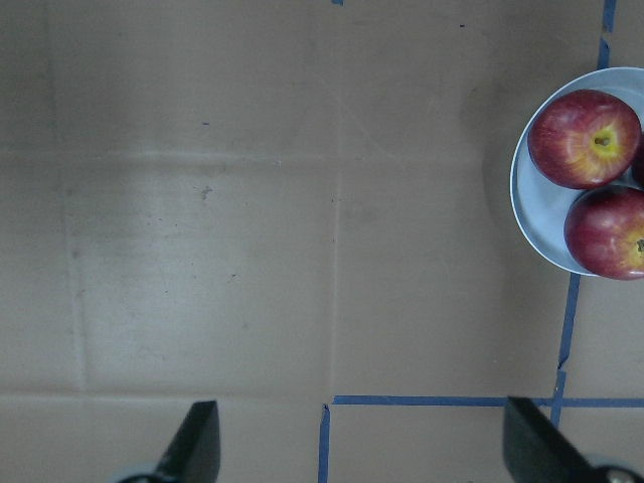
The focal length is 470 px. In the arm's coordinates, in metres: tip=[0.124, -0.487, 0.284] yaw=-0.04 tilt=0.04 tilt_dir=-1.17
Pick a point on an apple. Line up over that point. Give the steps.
Apple: pixel (585, 136)
Where the gripper would land: (334, 262)
Error right in the picture ≈ 0.190 m
Error up in the picture ≈ 0.106 m
Picture right, in the arm's axes = (cos(yaw), sin(yaw)) = (cos(-0.04), sin(-0.04)) = (0.999, -0.040)
Picture up, in the arm's axes = (-sin(yaw), cos(yaw)) = (0.040, 0.999)
Move = error right × picture right + error up × picture up = 0.190 × (0.999, -0.040) + 0.106 × (0.040, 0.999) = (0.194, 0.098) m
New position = tip + move = (0.124, -0.487) + (0.194, 0.098) = (0.318, -0.389) m
Distance to move = √(0.194² + 0.098²) = 0.217 m
Lined up before moving (within 0.02 m)? 0.217 ≥ 0.02, so no
